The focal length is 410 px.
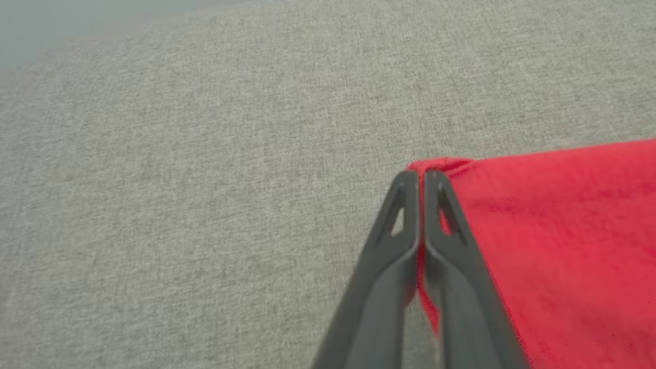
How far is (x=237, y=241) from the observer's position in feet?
0.53

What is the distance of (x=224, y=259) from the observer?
15.9 cm

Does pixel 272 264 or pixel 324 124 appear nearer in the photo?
pixel 272 264

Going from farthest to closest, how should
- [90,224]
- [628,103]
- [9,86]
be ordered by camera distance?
[9,86] > [90,224] > [628,103]

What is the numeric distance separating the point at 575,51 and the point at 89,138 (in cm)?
23.1

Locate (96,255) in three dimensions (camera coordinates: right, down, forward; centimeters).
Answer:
(-8.7, 2.7, 17.3)

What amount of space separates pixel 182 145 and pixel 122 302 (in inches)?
2.63

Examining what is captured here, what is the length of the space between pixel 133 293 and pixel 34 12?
0.56 m

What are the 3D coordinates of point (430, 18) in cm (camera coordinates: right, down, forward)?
(5.2, -8.7, 20.0)

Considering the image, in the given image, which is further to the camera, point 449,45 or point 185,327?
point 449,45

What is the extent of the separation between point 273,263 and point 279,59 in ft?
0.35

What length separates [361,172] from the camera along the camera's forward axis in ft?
0.53

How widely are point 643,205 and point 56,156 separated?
0.24 metres

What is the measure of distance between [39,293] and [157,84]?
0.10m

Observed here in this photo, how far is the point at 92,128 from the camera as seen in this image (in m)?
0.21

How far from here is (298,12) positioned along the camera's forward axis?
8.82 inches

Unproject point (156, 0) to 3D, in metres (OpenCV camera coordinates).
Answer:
(-0.215, -0.235, 0.542)

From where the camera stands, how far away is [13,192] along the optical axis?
0.20m

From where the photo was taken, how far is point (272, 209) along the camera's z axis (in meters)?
0.16

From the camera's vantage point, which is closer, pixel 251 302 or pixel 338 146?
pixel 251 302

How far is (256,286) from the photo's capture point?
0.15 m

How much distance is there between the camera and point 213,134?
18.9cm

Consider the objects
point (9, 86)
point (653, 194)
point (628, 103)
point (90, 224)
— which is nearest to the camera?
point (653, 194)
